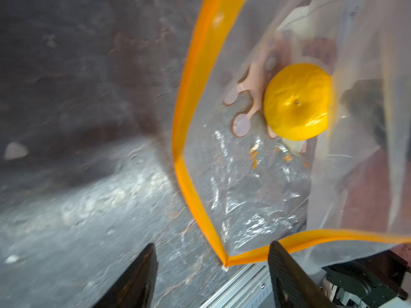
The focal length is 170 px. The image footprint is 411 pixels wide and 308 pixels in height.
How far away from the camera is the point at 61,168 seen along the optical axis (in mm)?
113

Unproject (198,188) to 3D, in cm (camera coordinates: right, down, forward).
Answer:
(-0.7, 3.4, 18.1)

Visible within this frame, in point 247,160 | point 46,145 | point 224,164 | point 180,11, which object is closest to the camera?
point 46,145

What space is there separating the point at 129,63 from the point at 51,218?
10.8 centimetres

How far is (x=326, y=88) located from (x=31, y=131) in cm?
22.5

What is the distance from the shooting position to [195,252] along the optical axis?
0.667ft

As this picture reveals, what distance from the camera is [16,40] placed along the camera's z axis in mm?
90

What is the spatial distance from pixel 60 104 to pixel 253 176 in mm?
203

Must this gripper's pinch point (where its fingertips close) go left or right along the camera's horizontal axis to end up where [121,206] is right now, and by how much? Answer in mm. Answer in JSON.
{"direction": "left", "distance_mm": 71}

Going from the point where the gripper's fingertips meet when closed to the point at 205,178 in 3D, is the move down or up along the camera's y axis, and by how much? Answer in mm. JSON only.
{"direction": "up", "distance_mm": 26}

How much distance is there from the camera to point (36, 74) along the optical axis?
0.10 metres

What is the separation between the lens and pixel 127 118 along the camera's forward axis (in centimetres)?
12.8

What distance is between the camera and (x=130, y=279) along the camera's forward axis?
0.07 metres

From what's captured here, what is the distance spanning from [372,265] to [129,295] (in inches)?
14.08

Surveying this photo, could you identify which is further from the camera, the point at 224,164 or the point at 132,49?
the point at 224,164

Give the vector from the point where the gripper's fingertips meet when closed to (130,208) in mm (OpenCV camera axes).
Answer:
(-66, -8, 50)

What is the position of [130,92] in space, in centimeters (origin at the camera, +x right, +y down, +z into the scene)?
(-5.2, -4.1, 12.4)

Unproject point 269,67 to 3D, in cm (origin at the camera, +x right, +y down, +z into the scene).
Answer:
(7.4, -9.4, 19.6)

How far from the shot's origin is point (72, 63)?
104 mm

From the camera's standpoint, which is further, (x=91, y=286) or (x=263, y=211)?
(x=263, y=211)

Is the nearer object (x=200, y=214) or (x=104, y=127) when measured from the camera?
(x=104, y=127)

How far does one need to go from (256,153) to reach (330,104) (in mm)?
92

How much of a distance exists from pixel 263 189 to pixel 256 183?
25mm

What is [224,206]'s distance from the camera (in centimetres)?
21.3

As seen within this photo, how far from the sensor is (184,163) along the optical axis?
16.3 centimetres

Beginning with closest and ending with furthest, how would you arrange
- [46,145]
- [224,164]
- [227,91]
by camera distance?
[46,145], [227,91], [224,164]

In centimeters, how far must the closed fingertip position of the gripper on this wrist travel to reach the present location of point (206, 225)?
10.9
